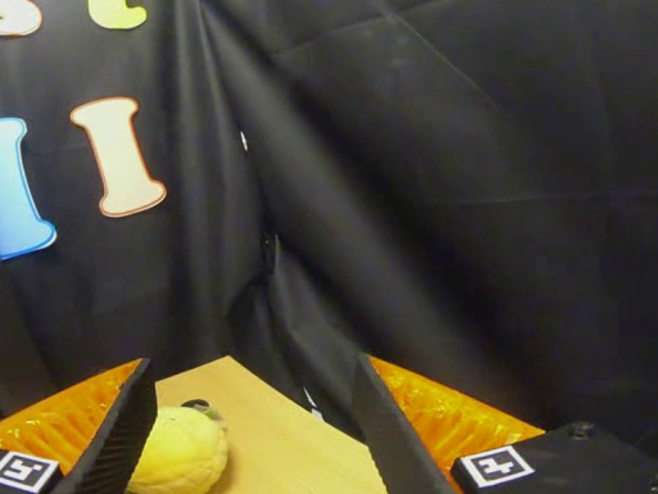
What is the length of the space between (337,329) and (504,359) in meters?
0.398

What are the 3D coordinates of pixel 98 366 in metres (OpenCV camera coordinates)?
(-0.468, 0.306, 0.732)

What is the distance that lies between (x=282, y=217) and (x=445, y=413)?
85.6cm

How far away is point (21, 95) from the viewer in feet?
2.013

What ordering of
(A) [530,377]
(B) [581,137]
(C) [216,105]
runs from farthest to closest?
(C) [216,105] → (A) [530,377] → (B) [581,137]

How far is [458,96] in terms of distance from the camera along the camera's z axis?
1.903 feet

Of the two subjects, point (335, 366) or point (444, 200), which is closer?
point (444, 200)

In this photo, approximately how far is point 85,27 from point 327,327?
3.355 ft

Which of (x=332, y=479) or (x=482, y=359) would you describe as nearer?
(x=332, y=479)

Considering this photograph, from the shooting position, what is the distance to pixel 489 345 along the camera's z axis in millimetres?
716

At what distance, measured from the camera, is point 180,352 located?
89.7 cm

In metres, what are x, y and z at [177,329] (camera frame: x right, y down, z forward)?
(-0.343, 0.227, 0.891)

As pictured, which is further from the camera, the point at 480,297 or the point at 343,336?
the point at 343,336

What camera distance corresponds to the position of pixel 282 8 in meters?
0.723

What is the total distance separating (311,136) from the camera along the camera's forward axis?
2.701 ft

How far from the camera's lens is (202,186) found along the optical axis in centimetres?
92.3

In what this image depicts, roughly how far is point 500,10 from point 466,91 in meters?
0.158

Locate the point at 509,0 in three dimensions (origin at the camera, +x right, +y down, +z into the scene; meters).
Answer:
(0.289, -0.384, 0.453)

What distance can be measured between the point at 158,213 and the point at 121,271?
175 millimetres

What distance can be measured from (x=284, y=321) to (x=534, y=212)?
646mm

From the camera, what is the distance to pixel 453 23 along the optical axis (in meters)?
0.528

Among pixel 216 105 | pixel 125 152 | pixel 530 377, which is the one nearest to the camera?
pixel 530 377

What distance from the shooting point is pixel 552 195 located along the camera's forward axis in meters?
0.547
